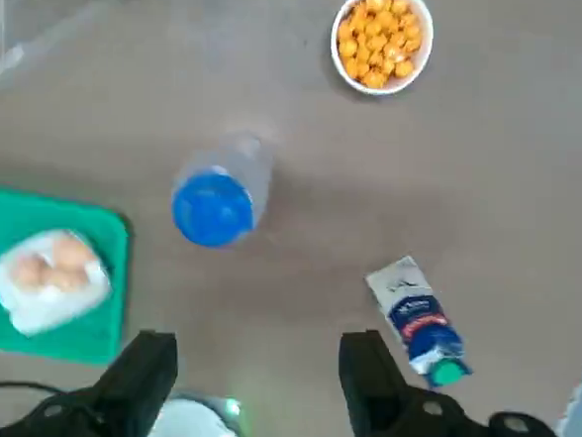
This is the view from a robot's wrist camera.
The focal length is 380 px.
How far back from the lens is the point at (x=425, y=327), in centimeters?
42 centimeters
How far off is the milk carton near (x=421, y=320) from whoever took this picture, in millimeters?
435 millimeters
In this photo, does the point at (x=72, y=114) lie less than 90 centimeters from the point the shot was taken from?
yes
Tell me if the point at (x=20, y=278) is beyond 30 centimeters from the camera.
yes
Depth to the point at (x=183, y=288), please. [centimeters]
60 centimeters
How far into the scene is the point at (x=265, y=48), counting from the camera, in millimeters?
499 millimeters
